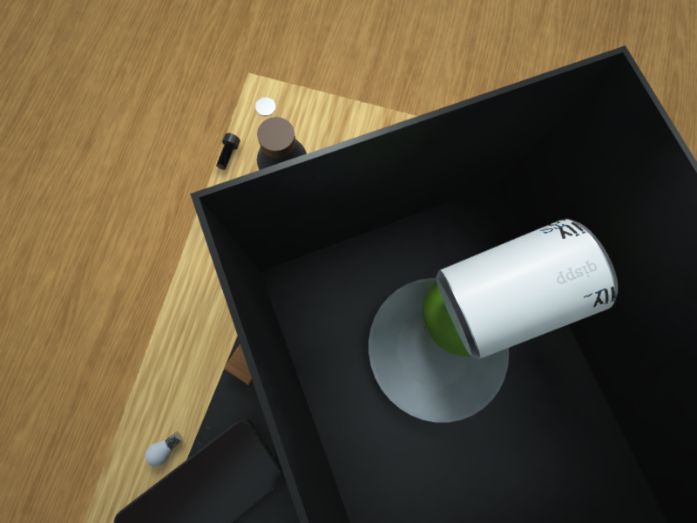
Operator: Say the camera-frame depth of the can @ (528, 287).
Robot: About 288 mm.
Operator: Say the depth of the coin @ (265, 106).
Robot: About 503 mm.
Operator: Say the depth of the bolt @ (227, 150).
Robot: About 476 mm.
